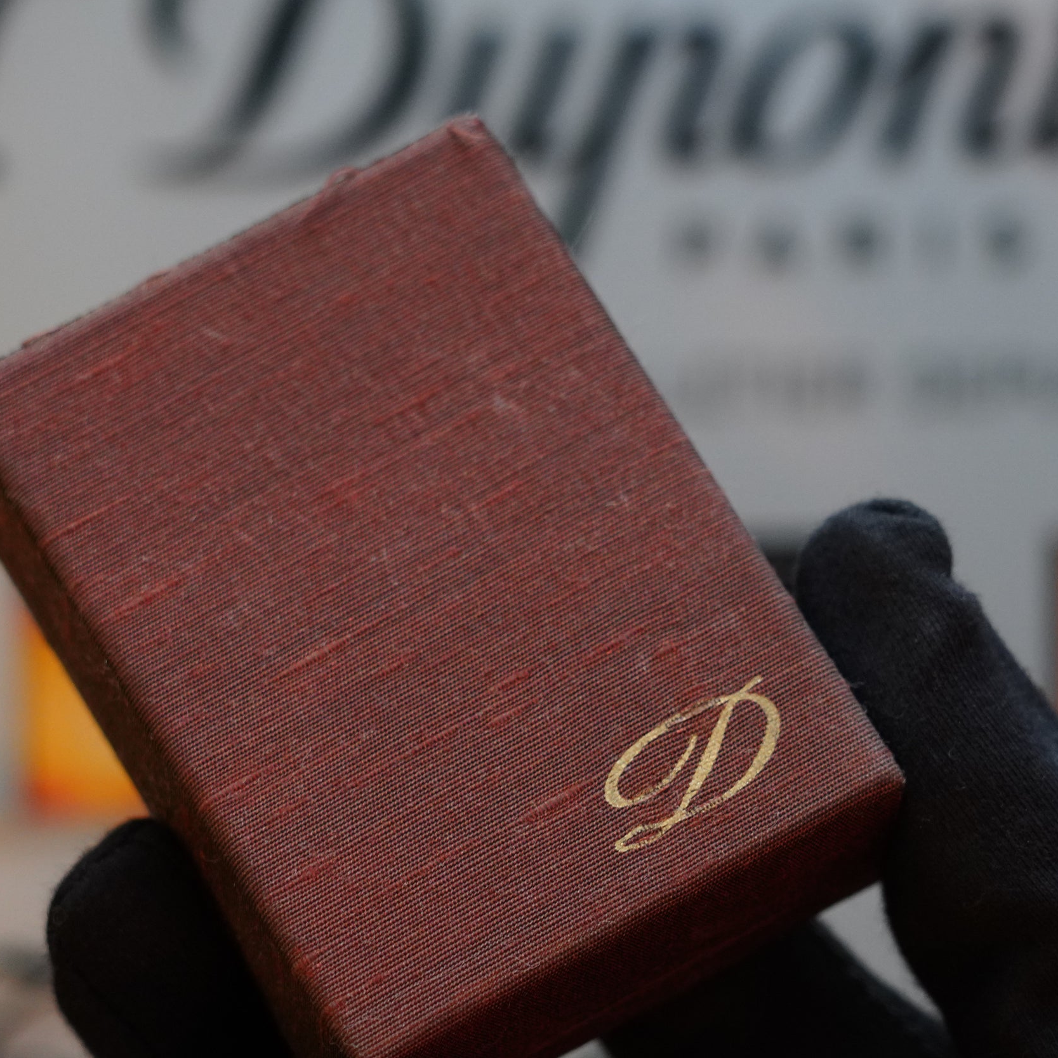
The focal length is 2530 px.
Question: Any idea how wide the red textured box is? A rough figure will do.
Answer: approx. 6 centimeters

Question: camera to the red textured box distance pls
A rough figure will do.
Answer: approx. 25 centimeters

